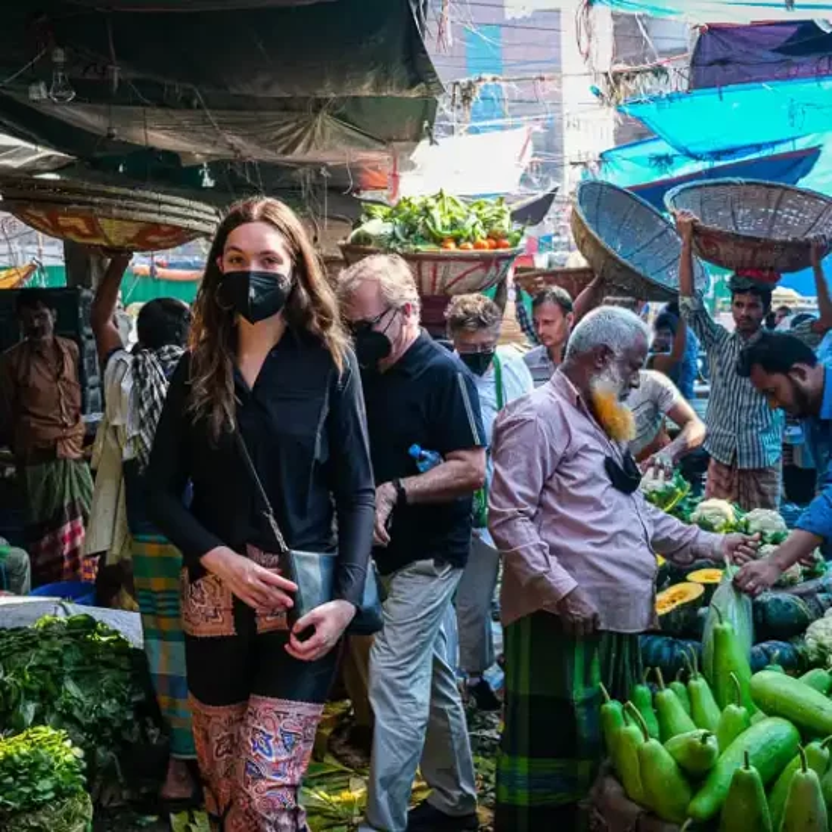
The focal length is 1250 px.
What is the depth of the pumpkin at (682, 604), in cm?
523.0
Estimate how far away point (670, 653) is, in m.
5.000
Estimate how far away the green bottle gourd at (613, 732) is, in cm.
387.5
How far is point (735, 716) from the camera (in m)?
3.770
